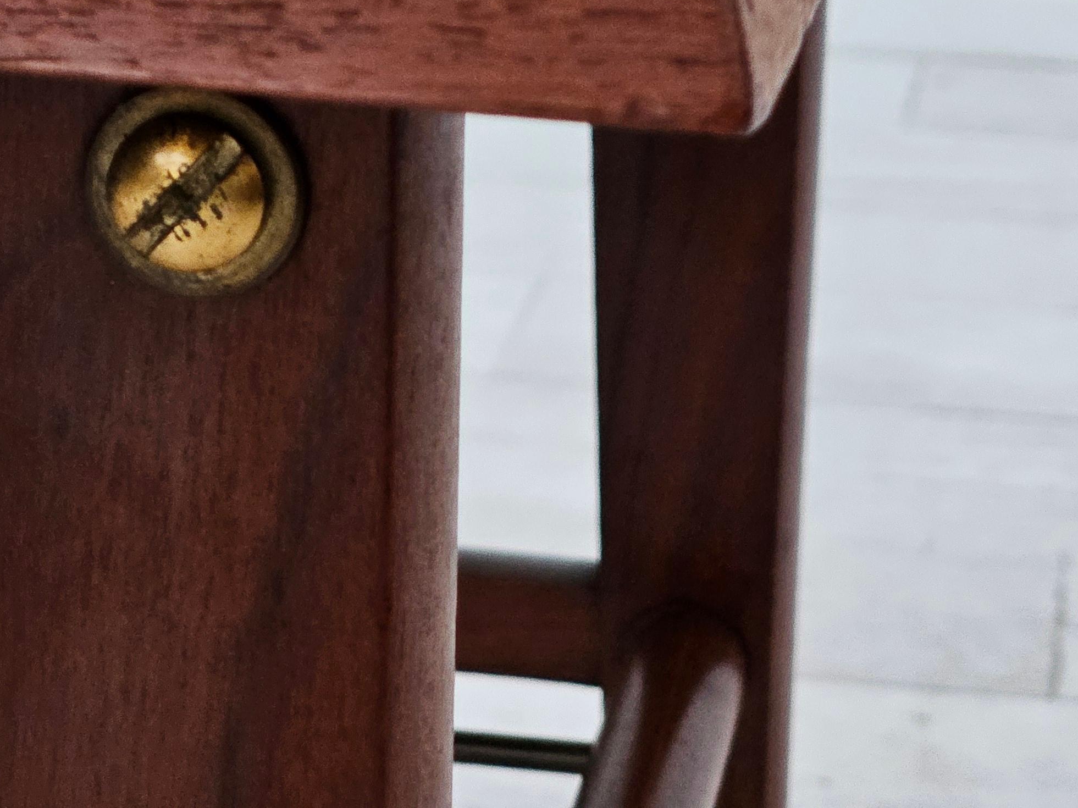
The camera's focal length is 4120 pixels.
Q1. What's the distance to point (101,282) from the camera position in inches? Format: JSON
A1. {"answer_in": 13}

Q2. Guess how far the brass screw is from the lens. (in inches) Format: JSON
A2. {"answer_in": 13}

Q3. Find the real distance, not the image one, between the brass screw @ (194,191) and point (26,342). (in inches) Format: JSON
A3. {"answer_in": 1}

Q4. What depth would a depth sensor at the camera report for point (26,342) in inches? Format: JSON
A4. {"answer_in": 14}

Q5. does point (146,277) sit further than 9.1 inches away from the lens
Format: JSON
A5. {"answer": true}

